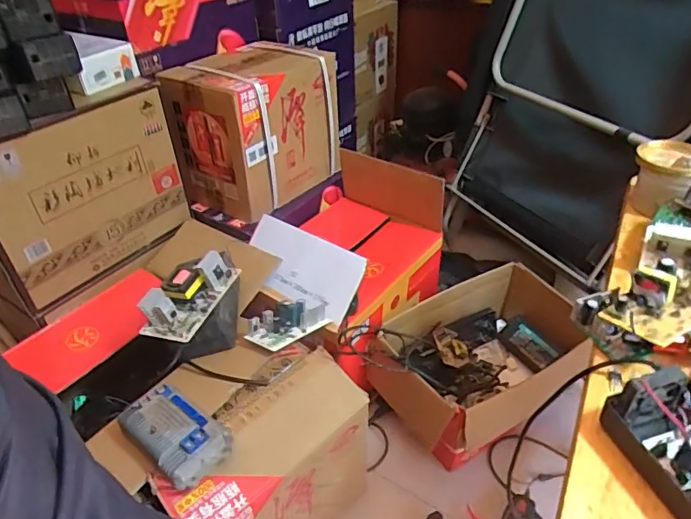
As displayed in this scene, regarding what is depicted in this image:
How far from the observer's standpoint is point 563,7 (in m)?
1.101

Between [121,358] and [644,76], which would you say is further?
[644,76]

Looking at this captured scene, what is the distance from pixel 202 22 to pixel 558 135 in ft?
2.629

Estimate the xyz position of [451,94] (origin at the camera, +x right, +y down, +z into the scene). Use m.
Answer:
(0.304, -0.474, 1.438)

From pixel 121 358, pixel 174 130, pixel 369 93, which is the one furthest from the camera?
pixel 369 93

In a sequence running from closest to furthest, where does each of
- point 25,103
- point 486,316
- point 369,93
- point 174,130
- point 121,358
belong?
point 25,103 → point 121,358 → point 174,130 → point 486,316 → point 369,93

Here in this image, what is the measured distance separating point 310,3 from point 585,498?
1133 millimetres

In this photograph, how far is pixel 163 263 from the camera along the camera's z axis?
101.9 centimetres

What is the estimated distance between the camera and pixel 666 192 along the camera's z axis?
2.075ft

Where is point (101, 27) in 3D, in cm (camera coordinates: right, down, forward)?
(-44.3, -42.1, 90.2)

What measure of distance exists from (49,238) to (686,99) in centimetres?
118.7

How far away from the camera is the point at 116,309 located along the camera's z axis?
928mm

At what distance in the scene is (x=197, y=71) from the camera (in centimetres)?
94.6

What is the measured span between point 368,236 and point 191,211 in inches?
15.39

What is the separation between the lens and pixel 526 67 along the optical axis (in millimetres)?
1202

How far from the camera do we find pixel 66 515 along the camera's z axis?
8.19 inches

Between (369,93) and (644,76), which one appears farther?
(369,93)

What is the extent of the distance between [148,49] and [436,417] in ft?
2.809

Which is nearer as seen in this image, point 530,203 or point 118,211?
point 118,211

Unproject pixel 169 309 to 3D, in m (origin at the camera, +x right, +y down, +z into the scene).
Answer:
(-0.278, 0.080, 0.787)

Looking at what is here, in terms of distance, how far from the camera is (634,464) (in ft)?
1.294

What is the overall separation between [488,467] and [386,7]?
1.326 m

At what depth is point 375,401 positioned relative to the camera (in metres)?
1.053
